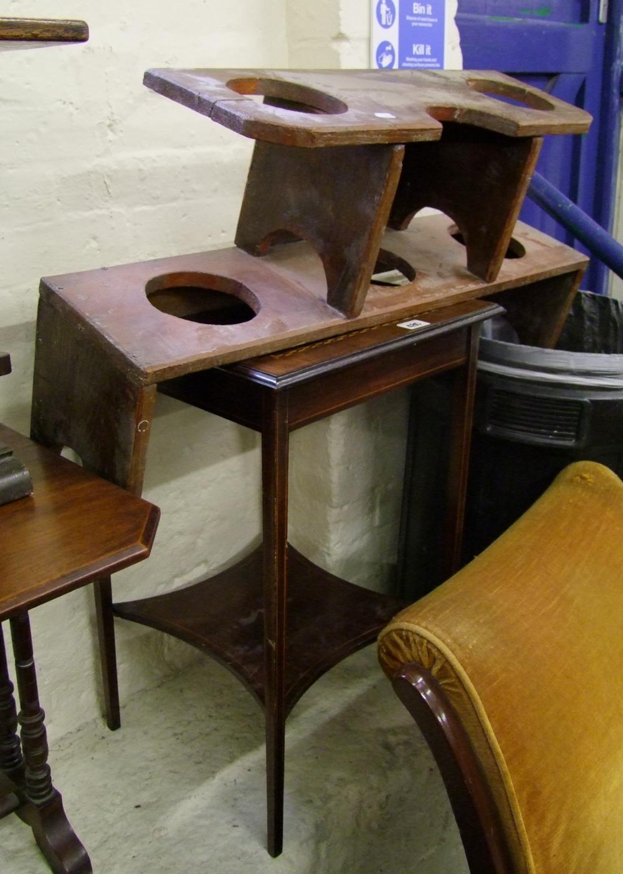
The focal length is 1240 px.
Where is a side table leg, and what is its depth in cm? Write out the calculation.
Location: (276, 601)
Edge pixels: (276, 392), (276, 853)
Apparent span = 853 − 392 = 461 px
Real span ≈ 67.0 cm
Depth = focal length × real span ÷ apparent span = 1240 × 67.0 ÷ 461 = 180.2 cm
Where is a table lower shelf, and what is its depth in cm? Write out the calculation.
Location: (242, 620)
Edge pixels: (114, 610), (384, 623)
Apparent span = √((384 − 114)² + (623 − 610)²) = 270 px
Real span ≈ 46.3 cm
Depth = focal length × real span ÷ apparent span = 1240 × 46.3 ÷ 270 = 212.6 cm
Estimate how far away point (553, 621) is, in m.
1.53
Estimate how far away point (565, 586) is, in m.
1.59
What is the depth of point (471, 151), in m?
2.01
